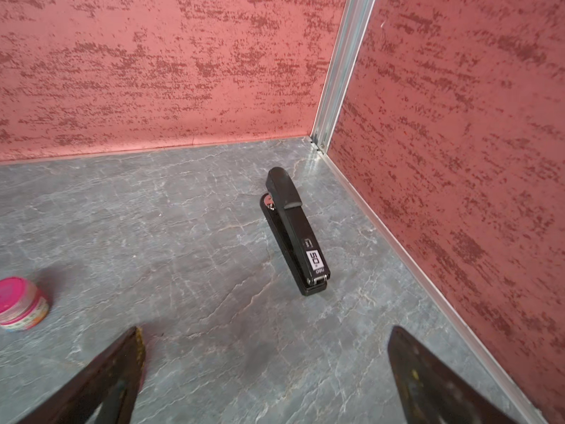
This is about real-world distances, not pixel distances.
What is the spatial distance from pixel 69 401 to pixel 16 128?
1.496 feet

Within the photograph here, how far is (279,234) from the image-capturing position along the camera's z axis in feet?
1.031

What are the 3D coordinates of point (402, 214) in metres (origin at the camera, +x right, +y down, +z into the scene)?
(0.193, 0.003, 0.401)

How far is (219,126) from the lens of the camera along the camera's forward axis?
44.2 cm

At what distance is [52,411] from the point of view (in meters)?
0.057

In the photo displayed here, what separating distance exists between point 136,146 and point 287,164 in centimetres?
27.3

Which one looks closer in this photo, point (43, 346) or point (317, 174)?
point (43, 346)

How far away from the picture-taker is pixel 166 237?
0.945 feet

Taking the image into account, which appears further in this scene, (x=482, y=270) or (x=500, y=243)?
(x=482, y=270)

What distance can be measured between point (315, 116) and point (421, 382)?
503 mm

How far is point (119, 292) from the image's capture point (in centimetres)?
23.6

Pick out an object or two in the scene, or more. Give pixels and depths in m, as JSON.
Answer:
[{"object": "stapler", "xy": [295, 235], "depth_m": 0.271}]

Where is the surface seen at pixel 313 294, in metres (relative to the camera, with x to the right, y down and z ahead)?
(0.034, 0.087, 0.274)

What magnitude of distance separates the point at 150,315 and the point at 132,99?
307mm

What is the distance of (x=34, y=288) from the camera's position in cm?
19.8

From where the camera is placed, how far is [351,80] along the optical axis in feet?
1.477

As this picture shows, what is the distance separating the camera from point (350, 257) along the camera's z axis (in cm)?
31.8
